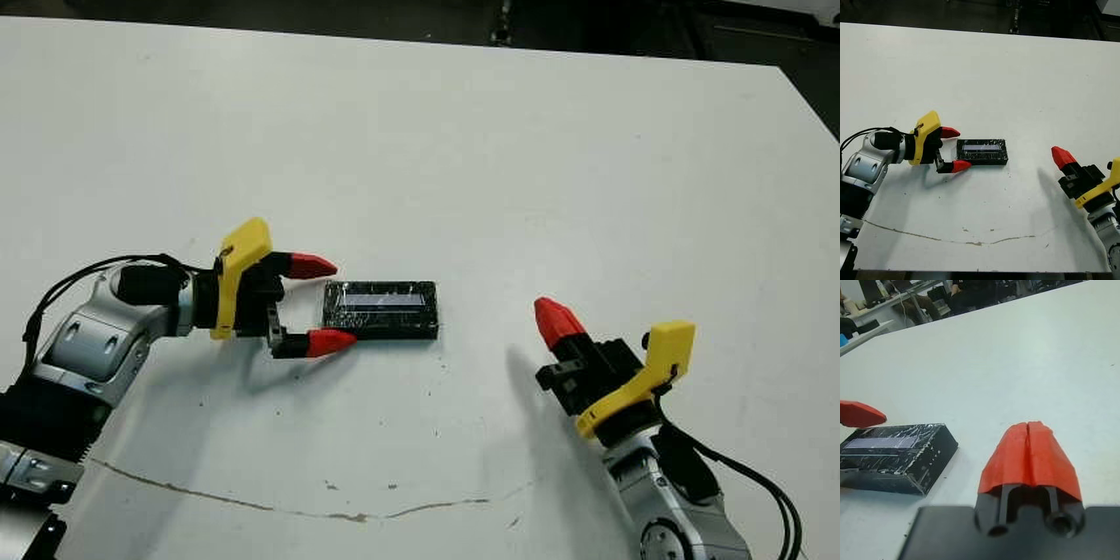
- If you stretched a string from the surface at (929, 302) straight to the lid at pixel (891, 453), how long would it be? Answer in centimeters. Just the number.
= 325.6
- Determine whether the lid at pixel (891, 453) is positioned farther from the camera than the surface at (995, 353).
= No
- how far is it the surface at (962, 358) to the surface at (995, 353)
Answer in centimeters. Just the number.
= 6.7
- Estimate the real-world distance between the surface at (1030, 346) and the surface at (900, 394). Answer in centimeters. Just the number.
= 20.3
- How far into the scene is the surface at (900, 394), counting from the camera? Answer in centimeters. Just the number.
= 39.1
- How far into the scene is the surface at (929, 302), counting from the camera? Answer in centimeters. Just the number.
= 311.9
